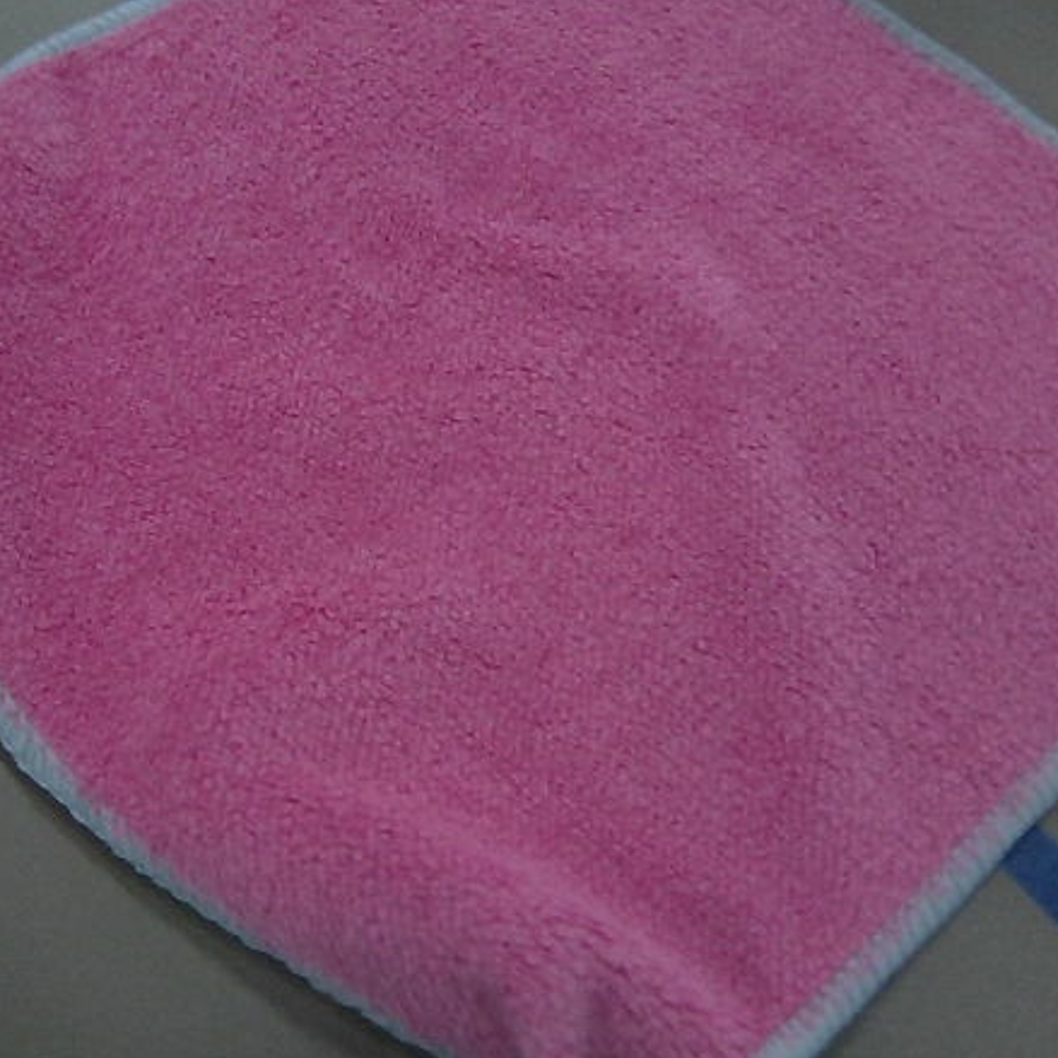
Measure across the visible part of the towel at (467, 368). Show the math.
Physical size ≈ 24.9 cm
Edges: (86, 25), (1001, 849)
Apparent size = √((1001 − 86)² + (849 − 25)²) = 1231 px
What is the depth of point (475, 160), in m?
0.233
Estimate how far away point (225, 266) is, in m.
0.222
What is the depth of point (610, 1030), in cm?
15.6
